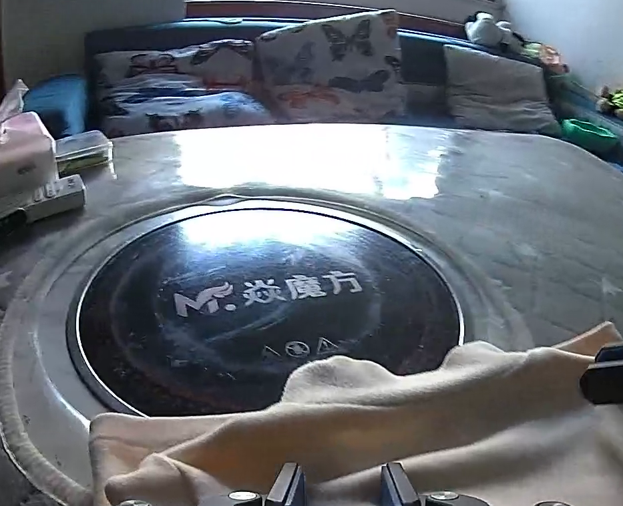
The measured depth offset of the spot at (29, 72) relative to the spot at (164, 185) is 4.3 ft.
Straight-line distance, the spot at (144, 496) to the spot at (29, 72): 7.1 ft.
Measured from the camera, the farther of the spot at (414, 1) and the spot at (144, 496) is the spot at (414, 1).
